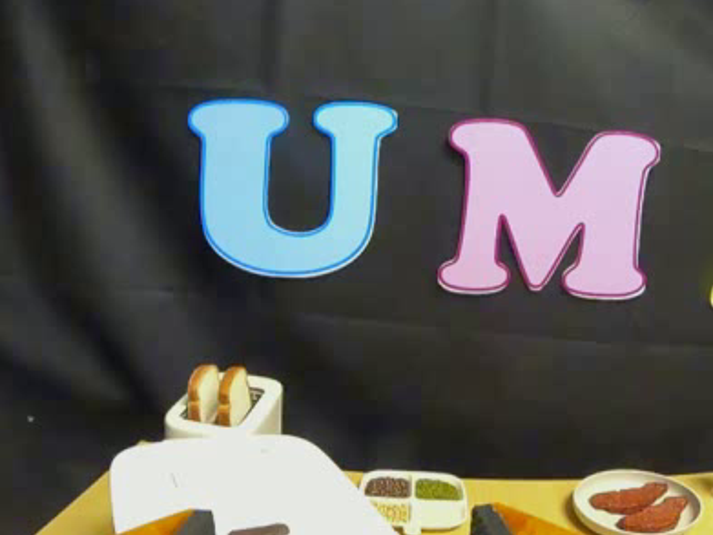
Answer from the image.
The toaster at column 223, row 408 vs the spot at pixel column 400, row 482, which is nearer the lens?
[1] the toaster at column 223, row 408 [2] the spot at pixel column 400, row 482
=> 1
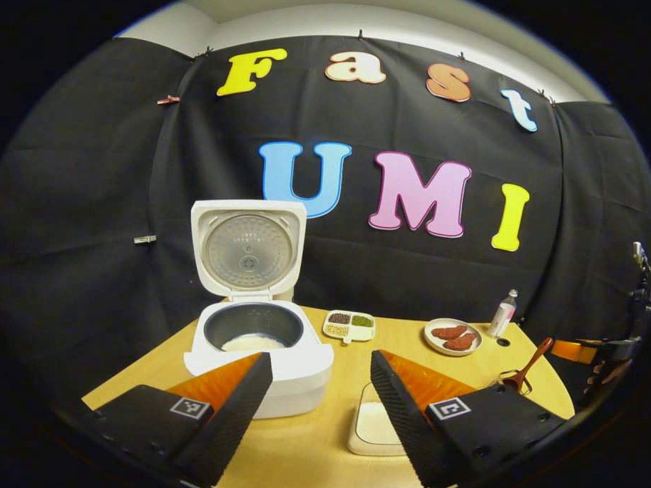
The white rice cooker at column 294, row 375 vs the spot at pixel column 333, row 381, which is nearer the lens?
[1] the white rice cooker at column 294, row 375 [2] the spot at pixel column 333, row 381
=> 1
